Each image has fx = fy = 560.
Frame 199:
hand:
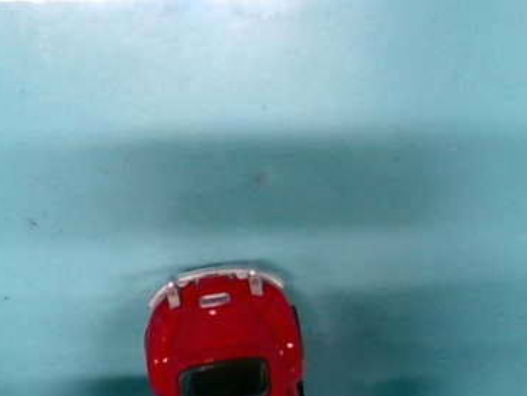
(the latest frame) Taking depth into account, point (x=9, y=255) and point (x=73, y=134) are 0.043 meters apart.
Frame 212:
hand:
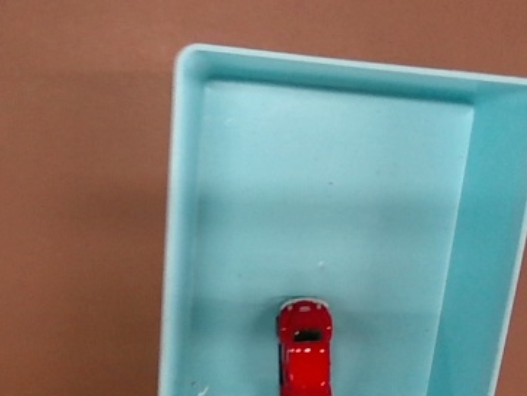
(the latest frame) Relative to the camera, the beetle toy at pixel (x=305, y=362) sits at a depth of 0.450 meters.
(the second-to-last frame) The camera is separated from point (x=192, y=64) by 0.163 meters.
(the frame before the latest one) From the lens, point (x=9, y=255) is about 0.172 meters away.
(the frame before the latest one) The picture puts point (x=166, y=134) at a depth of 0.167 meters.
